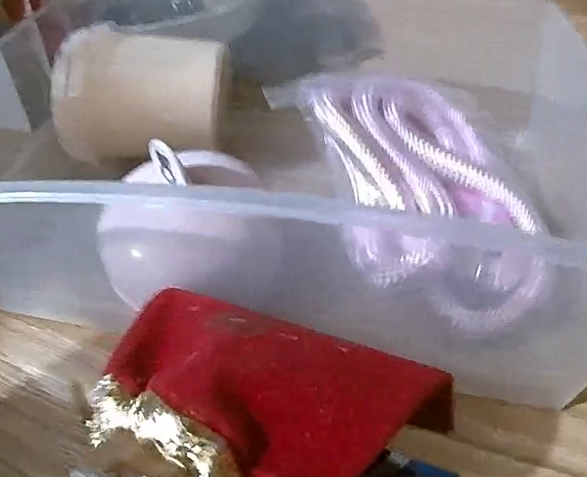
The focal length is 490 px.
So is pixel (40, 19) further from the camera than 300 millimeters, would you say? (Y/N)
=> N
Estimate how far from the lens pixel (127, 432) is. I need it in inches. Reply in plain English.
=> From the lens, pixel (127, 432) is about 3.5 inches away.
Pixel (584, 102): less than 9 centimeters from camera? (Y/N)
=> N
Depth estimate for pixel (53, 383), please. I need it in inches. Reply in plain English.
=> The camera sees pixel (53, 383) at a depth of 6.1 inches.
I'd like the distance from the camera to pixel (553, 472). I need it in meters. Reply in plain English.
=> In camera coordinates, pixel (553, 472) has a depth of 0.125 meters.
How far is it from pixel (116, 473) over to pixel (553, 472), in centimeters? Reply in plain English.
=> Straight-line distance, pixel (116, 473) to pixel (553, 472): 12.7 centimeters.
